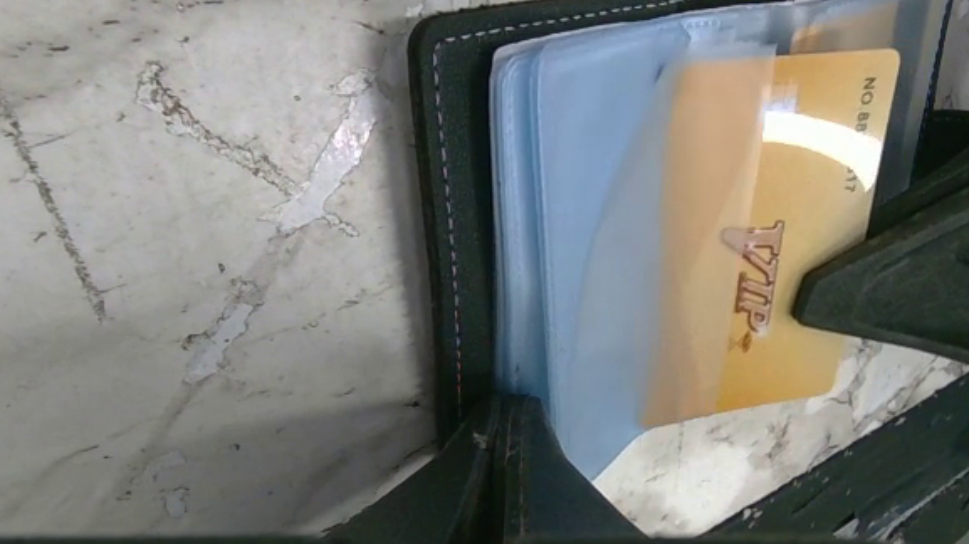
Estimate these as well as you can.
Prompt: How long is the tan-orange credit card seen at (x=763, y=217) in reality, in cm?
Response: My estimate is 8.2 centimeters.

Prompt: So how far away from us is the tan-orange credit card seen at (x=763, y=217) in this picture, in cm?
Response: Around 15.7 centimeters.

